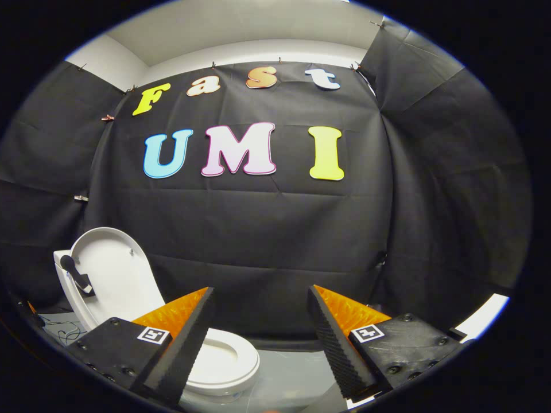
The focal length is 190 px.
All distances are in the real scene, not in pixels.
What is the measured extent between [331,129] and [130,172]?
1.137m

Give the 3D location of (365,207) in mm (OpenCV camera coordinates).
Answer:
(377, 1, 726)

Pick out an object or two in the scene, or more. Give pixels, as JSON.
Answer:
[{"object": "rounded knob", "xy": [77, 274]}, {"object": "white seat ring", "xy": [233, 358]}, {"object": "toilet lid", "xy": [112, 277]}]

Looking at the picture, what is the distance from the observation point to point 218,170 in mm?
797

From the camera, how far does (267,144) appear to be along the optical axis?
0.798 metres

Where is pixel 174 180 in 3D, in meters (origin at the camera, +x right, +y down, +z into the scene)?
(-0.488, -0.149, 0.819)

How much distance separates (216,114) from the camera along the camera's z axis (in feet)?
2.821

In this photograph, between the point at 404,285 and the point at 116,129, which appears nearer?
the point at 404,285

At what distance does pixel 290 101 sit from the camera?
2.735 ft

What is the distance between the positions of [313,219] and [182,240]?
58.1 cm

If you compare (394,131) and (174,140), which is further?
(174,140)

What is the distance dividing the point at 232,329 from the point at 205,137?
1087 millimetres

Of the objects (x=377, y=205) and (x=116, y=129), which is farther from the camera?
(x=116, y=129)

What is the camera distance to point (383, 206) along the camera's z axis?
724 millimetres

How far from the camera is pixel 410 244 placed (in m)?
0.622

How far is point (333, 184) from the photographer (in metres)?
0.747

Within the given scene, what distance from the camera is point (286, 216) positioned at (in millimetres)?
735

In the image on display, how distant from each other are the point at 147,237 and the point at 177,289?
1.125ft
